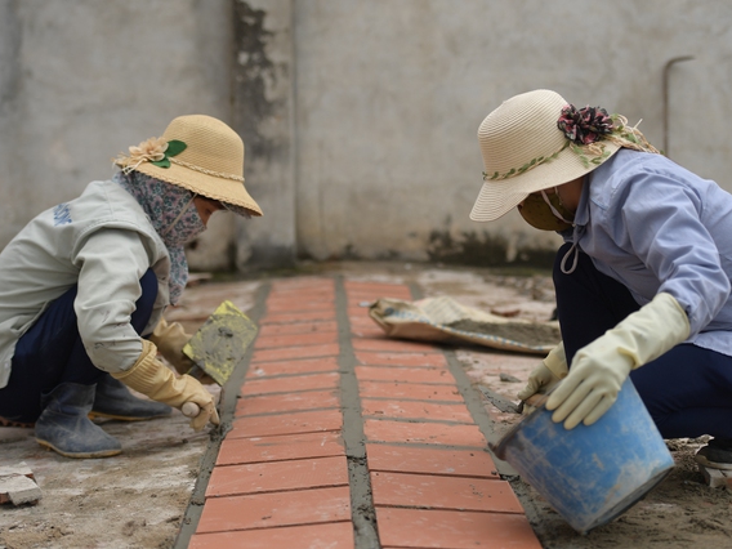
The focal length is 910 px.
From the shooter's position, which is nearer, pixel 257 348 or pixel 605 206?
pixel 605 206

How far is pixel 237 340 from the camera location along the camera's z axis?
3.19 metres

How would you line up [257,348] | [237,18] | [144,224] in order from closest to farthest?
[144,224], [257,348], [237,18]

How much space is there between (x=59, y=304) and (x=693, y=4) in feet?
15.5

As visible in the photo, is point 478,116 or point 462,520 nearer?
point 462,520

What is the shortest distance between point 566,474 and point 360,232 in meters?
4.29

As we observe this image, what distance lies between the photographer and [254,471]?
95.3 inches

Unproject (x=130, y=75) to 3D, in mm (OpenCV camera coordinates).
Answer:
(-1482, -1255, 5755)

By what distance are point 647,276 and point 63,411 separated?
1.75m

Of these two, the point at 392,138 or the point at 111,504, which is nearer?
the point at 111,504

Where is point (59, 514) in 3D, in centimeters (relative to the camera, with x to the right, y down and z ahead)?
(-74, 58, 221)

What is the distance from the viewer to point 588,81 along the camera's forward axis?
5909mm

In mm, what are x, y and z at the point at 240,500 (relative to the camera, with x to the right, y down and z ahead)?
(-304, 548, 2208)

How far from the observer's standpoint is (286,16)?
18.7 feet

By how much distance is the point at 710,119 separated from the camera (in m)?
5.96

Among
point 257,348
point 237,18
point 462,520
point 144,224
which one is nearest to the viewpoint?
point 462,520

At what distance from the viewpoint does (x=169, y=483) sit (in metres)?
2.38

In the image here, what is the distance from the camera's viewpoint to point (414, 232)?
239 inches

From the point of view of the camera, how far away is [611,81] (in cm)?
591

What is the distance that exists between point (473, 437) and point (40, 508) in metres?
1.20

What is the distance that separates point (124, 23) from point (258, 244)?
161 centimetres

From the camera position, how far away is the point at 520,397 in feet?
8.82

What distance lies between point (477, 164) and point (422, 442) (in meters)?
3.62
